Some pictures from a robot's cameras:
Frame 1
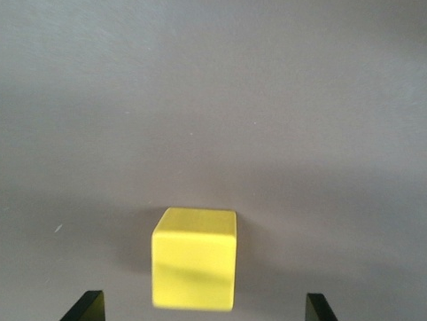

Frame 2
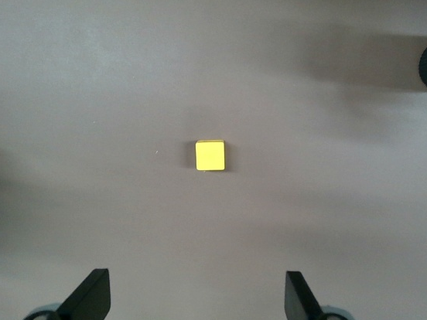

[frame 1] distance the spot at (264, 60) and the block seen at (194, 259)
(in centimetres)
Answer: 13.3 centimetres
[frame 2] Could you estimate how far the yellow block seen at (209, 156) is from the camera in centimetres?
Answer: 52.7 centimetres
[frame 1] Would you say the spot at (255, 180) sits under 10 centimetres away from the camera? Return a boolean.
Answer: false
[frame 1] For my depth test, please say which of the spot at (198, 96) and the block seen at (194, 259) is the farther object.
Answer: the spot at (198, 96)
